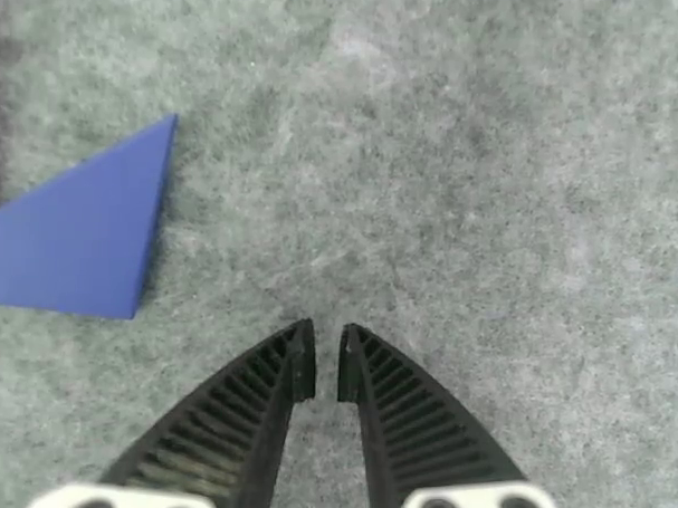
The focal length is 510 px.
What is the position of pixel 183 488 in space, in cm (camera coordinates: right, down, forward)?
(-2.3, 3.5, 7.5)

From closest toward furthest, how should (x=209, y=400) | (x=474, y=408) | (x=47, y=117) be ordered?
(x=209, y=400), (x=47, y=117), (x=474, y=408)

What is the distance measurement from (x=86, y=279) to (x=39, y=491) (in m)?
0.053

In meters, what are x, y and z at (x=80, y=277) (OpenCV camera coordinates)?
(-0.055, 0.005, 0.109)

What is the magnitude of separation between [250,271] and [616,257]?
104 millimetres

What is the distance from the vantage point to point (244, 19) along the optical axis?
126mm

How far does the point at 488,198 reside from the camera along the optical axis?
13.9 cm

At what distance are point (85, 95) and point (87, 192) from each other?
0.028 m

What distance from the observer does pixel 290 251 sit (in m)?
0.128

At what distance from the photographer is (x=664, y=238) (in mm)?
150

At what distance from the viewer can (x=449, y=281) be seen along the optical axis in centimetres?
13.7

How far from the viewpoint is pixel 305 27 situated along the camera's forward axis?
12.8 cm

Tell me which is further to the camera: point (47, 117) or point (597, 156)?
point (597, 156)

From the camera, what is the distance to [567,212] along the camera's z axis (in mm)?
144

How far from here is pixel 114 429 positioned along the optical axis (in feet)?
0.398

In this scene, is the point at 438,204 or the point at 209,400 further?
the point at 438,204

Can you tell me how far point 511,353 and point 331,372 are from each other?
51 mm

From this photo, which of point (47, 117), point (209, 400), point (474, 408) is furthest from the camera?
point (474, 408)

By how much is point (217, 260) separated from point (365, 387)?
4.9 cm

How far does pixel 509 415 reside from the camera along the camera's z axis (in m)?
0.142

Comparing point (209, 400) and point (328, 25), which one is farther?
point (328, 25)

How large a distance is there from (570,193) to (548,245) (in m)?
0.016

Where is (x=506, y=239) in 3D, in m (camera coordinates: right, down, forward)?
(0.046, -0.004, 0.140)
